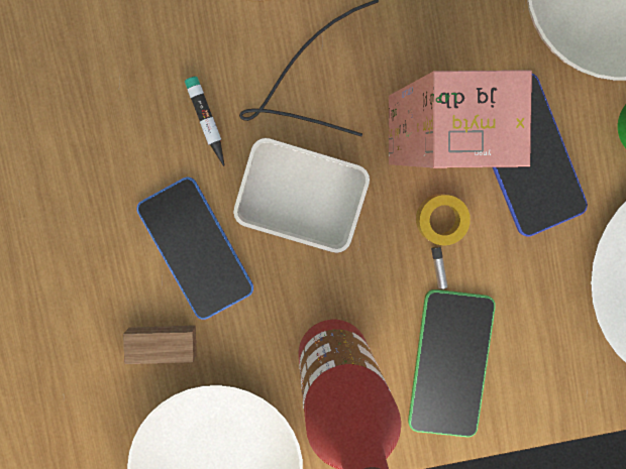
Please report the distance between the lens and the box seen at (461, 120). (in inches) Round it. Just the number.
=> 19
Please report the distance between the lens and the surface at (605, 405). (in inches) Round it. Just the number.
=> 29
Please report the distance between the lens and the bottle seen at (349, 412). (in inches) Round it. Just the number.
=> 19
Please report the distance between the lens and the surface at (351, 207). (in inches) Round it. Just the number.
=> 27
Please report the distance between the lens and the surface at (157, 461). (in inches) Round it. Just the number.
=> 27
